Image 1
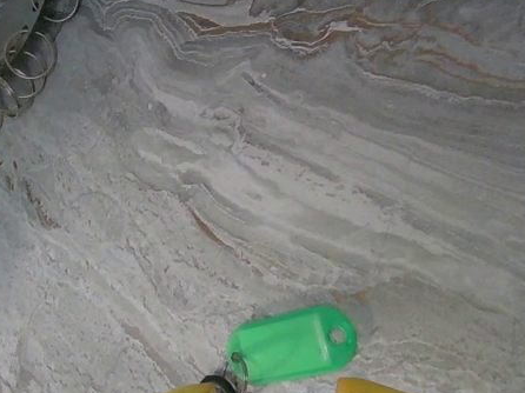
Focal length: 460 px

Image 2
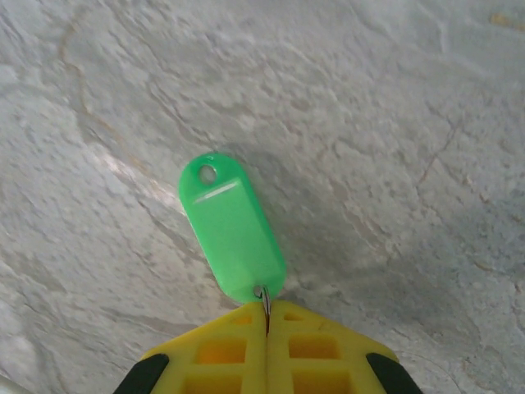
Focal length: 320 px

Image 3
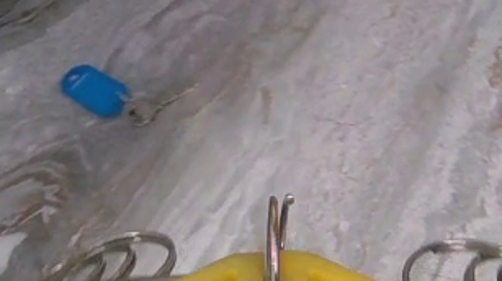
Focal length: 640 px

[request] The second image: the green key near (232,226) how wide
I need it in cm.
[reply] Approximately 2.2 centimeters.
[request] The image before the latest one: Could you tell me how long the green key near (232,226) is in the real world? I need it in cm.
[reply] It measures roughly 4.3 centimeters.
